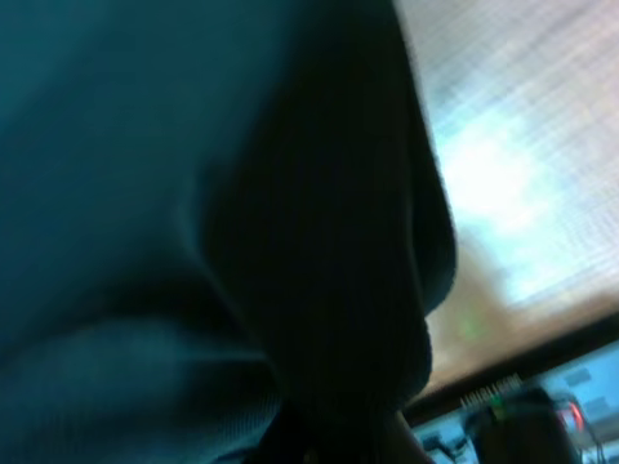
Is the point at (299,397) set back farther from the camera than the point at (462,65)? (yes/no) Answer: no
Is the point at (290,161) set back farther from the camera than the point at (66,270)? (yes/no) Answer: no
